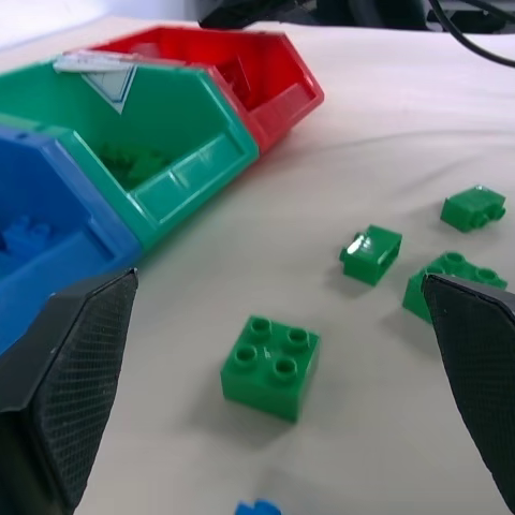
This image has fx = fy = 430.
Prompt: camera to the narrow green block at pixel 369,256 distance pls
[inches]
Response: 9 in

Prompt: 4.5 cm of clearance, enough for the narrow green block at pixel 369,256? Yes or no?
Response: yes

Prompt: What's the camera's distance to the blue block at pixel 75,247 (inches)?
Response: 7 in

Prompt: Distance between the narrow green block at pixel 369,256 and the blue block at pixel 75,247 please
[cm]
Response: 14 cm

